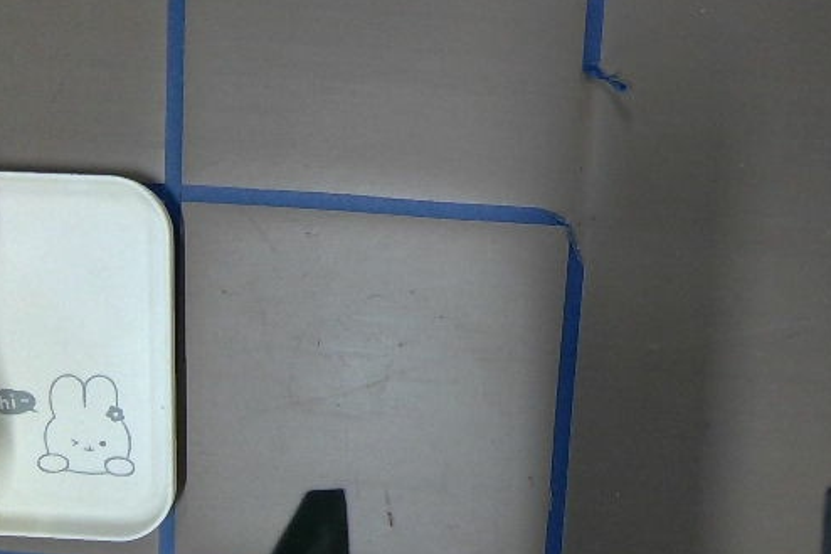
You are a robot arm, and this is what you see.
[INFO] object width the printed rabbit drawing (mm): 49
